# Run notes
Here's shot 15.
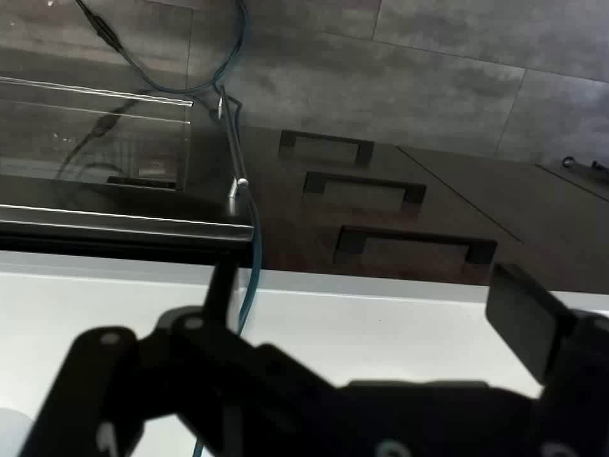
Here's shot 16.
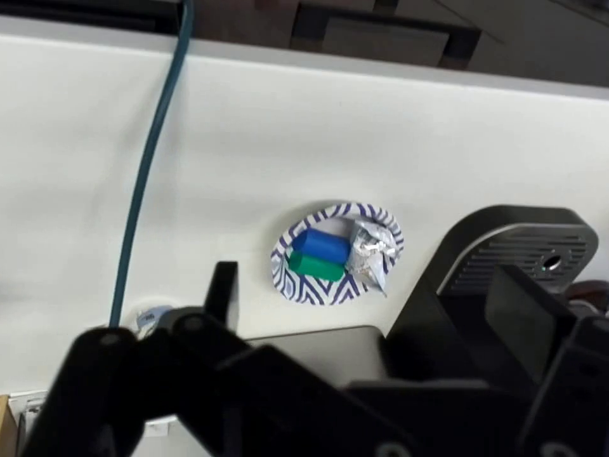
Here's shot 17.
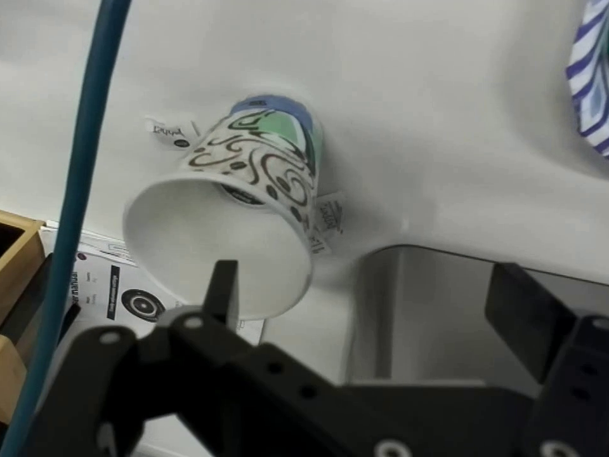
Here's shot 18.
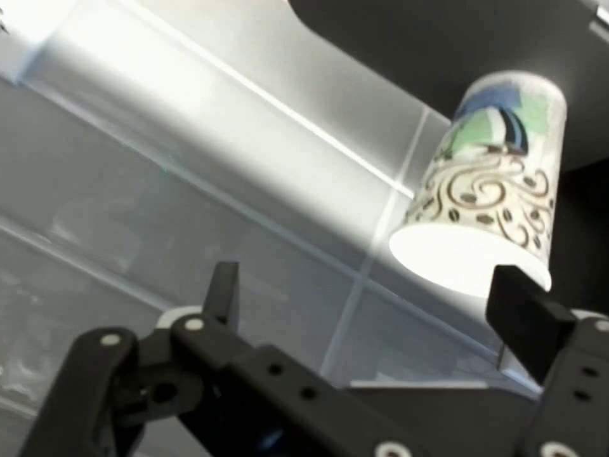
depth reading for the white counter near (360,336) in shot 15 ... 0.5 metres
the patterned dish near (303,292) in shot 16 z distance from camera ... 0.5 metres
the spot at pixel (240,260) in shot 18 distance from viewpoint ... 0.4 metres
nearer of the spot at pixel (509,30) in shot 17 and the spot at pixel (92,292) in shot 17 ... the spot at pixel (509,30) in shot 17
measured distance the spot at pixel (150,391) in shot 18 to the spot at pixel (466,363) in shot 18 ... 0.4 metres
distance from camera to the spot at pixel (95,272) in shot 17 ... 0.4 metres
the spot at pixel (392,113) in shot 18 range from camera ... 0.5 metres
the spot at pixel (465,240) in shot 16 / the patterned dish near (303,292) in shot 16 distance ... 0.2 metres
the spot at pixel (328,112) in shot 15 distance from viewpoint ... 1.6 metres
